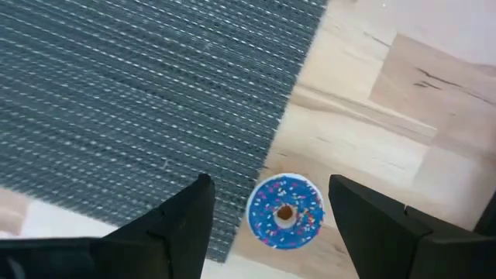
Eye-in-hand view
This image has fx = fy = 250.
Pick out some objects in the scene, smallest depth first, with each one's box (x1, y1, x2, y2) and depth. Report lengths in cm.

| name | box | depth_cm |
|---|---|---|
| blue toy donut | [246, 174, 325, 250] | 15.9 |
| dark gray woven placemat | [0, 0, 326, 261] | 16.2 |

